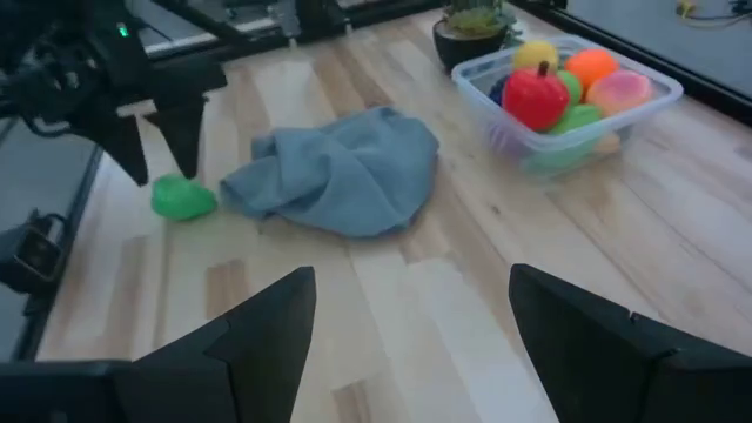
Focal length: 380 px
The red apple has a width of 5.8cm.
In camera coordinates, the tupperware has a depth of 33.6cm.
